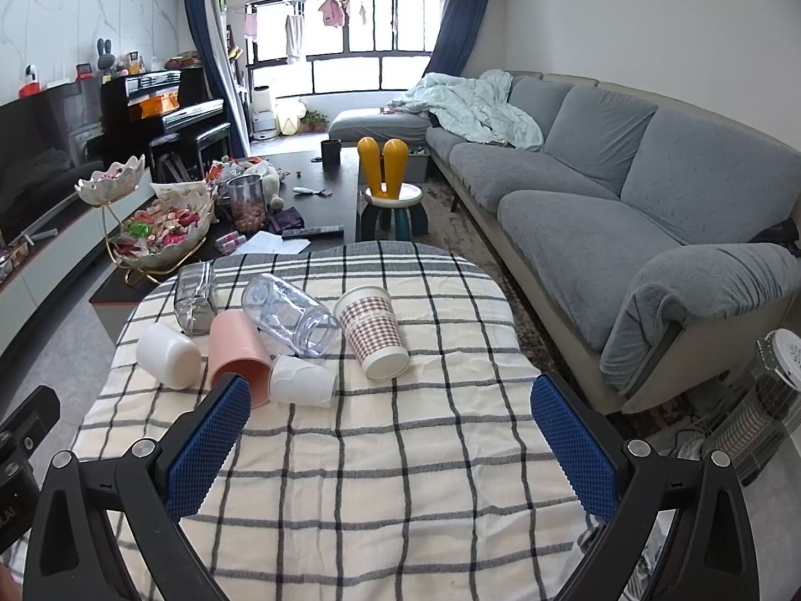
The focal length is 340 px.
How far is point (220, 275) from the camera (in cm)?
54.3
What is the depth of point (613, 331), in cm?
55.6
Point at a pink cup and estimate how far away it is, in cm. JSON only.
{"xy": [237, 355], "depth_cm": 30.5}
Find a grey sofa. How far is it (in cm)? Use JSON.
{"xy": [635, 208], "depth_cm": 108.5}
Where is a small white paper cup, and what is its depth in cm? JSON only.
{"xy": [303, 379], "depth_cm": 32.3}
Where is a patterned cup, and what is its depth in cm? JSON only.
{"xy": [373, 330], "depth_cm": 36.1}
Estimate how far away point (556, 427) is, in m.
0.085
